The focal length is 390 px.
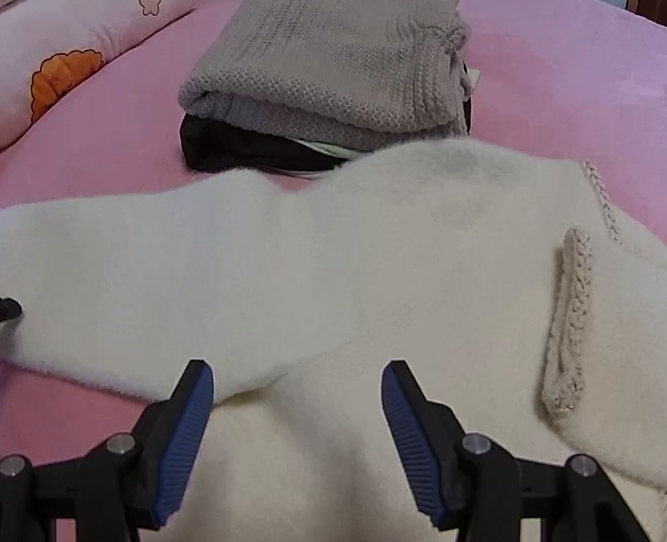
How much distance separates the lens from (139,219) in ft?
0.921

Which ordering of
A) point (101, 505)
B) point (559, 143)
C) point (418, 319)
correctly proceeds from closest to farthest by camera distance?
point (101, 505)
point (418, 319)
point (559, 143)

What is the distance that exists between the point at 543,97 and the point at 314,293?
15.51 inches

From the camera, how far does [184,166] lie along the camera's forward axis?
346mm

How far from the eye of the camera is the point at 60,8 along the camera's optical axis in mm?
419

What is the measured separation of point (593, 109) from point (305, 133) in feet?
1.236

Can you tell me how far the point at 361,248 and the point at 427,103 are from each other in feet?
0.391

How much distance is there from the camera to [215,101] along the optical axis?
0.308 meters

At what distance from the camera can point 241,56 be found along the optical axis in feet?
0.971

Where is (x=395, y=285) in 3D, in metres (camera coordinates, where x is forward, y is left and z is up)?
(0.234, -0.038, -0.009)

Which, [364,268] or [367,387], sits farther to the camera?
[364,268]

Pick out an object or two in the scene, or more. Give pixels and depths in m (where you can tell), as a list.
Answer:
- pink bolster (55, 46): 0.434 m
- pink bed (612, 84)
- fluffy white cardigan (359, 274): 0.239 m

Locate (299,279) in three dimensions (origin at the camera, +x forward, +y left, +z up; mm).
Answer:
(239, 21, -5)

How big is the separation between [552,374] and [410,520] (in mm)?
108

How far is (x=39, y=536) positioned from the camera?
0.048 m

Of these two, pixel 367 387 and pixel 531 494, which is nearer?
pixel 531 494

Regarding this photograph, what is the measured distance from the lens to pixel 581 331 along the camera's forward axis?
0.643ft

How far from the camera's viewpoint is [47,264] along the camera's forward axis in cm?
26.2
